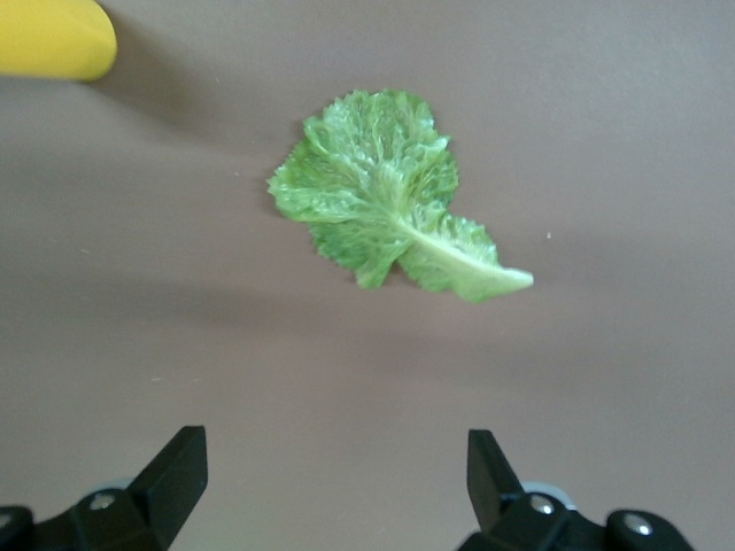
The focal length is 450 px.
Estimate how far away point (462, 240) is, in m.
0.292
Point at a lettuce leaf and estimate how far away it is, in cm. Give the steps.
Pixel: (371, 180)
Opposite edges: (325, 110), (435, 291)
Apparent size = sqrt((435 - 325)^2 + (291 - 110)^2) = 212 px
Real size ≈ 13.7 cm
Depth = focal length * real size / apparent size = 450 * 13.7 / 212 = 29.1 cm
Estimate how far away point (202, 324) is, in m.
0.332
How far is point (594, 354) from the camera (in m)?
0.347
